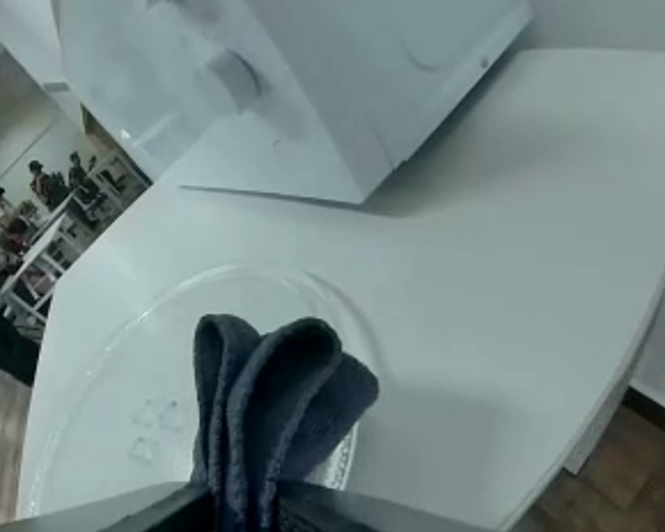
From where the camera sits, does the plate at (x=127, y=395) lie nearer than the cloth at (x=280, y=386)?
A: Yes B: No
B
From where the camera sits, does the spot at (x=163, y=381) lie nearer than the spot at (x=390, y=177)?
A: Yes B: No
A
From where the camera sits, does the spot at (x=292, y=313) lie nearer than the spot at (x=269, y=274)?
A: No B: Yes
B
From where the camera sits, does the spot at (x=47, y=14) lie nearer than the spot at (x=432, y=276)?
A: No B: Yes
A
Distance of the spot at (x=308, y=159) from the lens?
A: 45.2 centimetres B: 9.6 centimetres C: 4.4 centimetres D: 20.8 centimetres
D
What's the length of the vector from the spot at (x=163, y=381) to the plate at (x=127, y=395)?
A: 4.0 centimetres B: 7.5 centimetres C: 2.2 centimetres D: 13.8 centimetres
A
